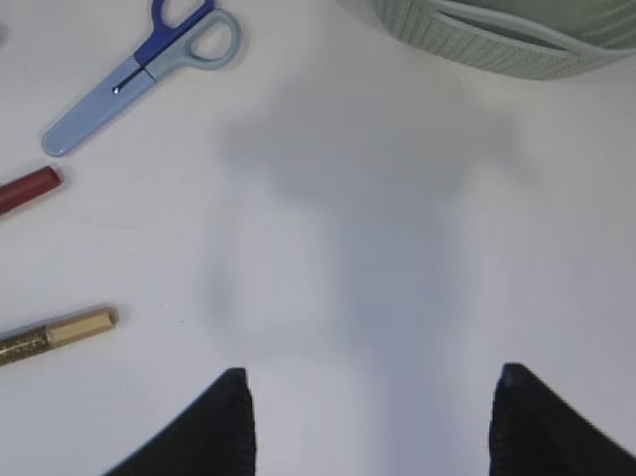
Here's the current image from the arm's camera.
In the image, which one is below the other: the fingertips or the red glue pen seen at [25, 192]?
the fingertips
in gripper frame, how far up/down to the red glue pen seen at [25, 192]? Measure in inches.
down 0.8 inches
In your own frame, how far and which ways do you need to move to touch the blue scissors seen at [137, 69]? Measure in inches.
left 4.7 inches; up 1.4 inches; forward 9.2 inches
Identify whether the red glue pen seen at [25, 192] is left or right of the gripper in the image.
left
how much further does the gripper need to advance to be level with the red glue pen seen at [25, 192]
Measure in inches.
7.8 inches
